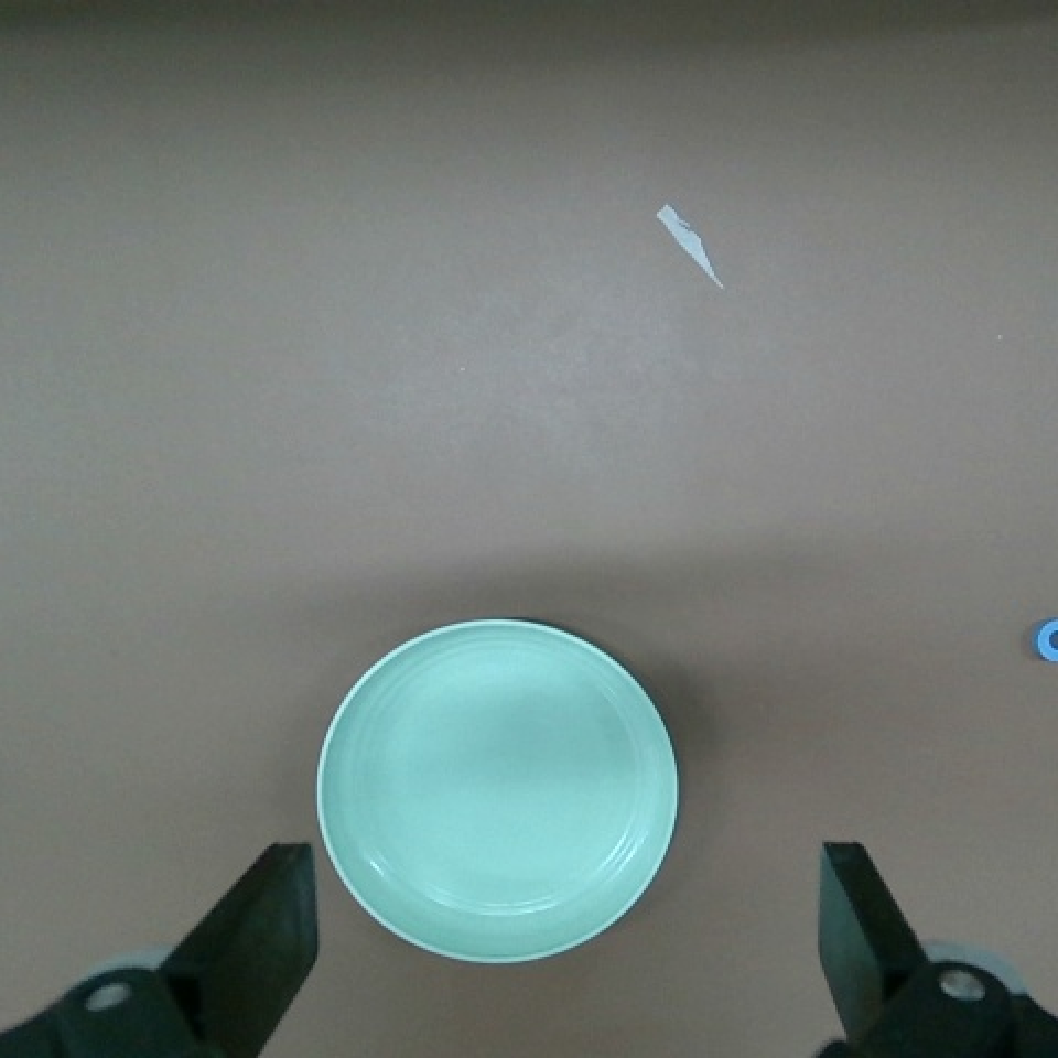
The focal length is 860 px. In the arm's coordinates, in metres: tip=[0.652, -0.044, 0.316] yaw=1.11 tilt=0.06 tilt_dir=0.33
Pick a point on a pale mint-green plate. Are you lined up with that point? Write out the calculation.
Pale mint-green plate: pixel (497, 765)
Going straight down, the gripper lands at: (583, 575)
Gap right in the image ≈ -0.051 m
Gap up in the image ≈ -0.108 m
Image right, in the arm's axes = (cos(yaw), sin(yaw)) = (cos(1.11), sin(1.11)) = (0.445, 0.896)
Image up, in the arm's axes = (-sin(yaw), cos(yaw)) = (-0.896, 0.445)
Move = gap right × image right + gap up × image up = -0.051 × (0.445, 0.896) + (-0.108) × (-0.896, 0.445) = (0.074, -0.094) m
Target = tip + move = (0.652, -0.044) + (0.074, -0.094) = (0.726, -0.138) m
Distance to move = √(0.074² + (-0.094)²) = 0.120 m
Lined up (within 0.02 m)? 0.120 ≥ 0.02, so no
